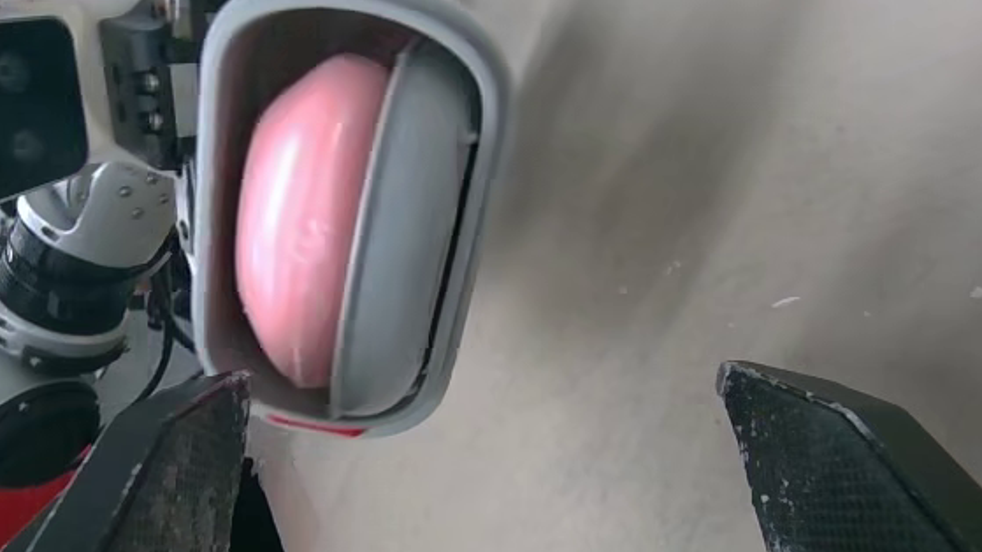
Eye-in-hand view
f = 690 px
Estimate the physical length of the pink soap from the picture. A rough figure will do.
about 4 centimetres
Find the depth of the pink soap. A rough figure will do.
about 9 centimetres
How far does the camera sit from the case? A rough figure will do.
about 9 centimetres
